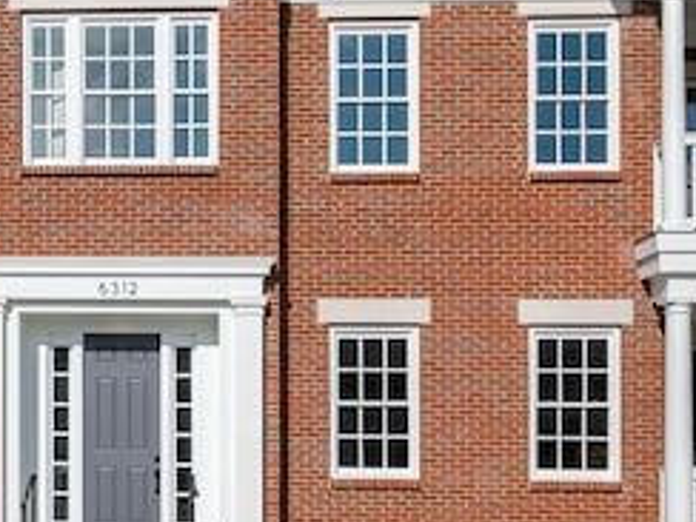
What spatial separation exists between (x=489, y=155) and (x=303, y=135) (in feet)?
6.25

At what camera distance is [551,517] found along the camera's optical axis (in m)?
18.2

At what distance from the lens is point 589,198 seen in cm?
1833

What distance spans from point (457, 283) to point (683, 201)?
2.37 meters

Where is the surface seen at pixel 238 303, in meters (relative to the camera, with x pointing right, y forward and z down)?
(-1.08, 17.36, 0.42)

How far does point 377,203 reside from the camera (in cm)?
1814

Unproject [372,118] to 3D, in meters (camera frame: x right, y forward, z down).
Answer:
(0.25, 18.21, -1.47)

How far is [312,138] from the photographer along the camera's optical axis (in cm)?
1807

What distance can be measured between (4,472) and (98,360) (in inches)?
58.8

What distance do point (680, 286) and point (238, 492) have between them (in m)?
4.73

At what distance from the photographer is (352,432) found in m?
18.1

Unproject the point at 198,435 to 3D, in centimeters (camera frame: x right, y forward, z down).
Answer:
(-151, 1774, 176)

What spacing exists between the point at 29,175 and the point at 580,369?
234 inches

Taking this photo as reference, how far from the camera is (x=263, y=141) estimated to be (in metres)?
17.4

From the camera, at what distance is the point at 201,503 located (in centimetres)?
1772

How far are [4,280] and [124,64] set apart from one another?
2.47 metres

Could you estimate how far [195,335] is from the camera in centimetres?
1777

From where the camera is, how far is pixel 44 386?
17623 mm
